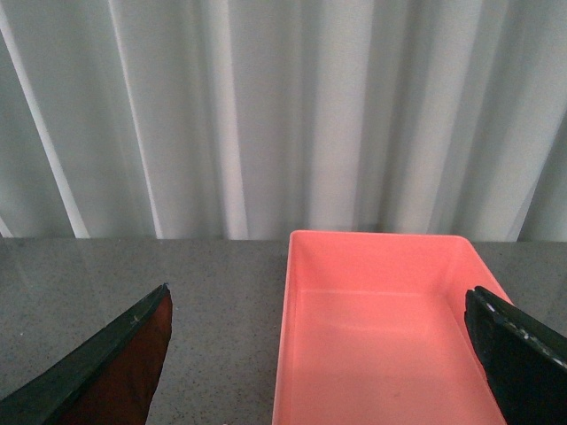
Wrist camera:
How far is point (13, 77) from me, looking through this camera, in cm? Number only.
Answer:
55.4
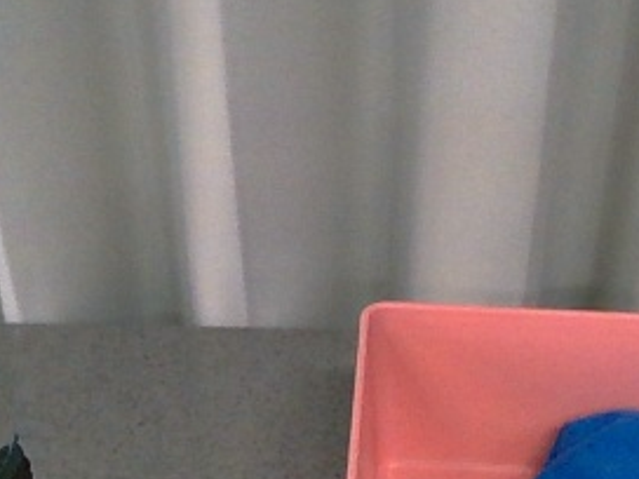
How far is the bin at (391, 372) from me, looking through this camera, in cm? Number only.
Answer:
51.7
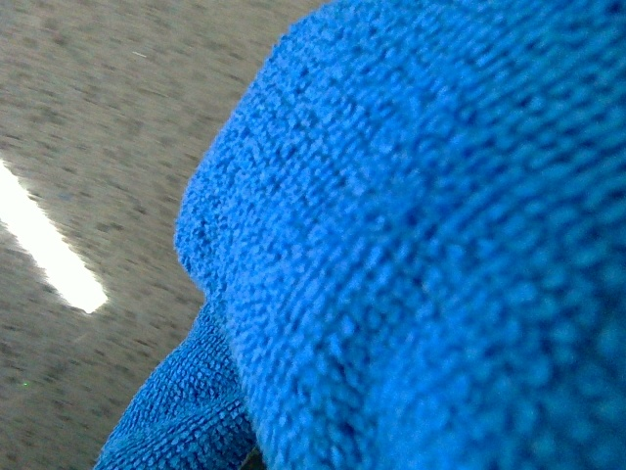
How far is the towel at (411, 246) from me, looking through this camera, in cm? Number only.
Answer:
5.4
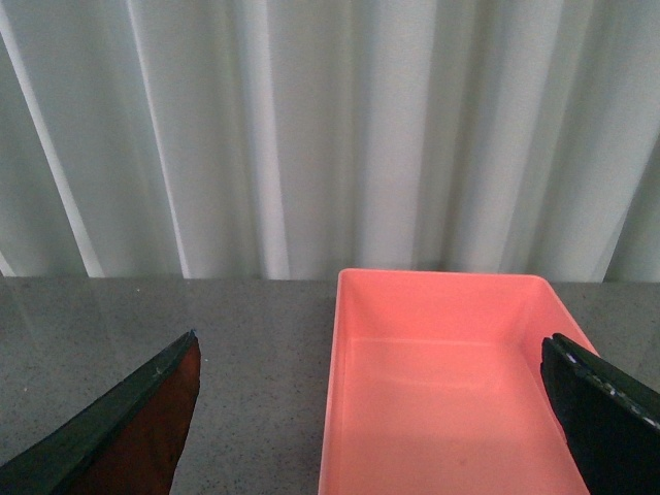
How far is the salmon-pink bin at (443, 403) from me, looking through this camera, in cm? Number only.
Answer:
45.5
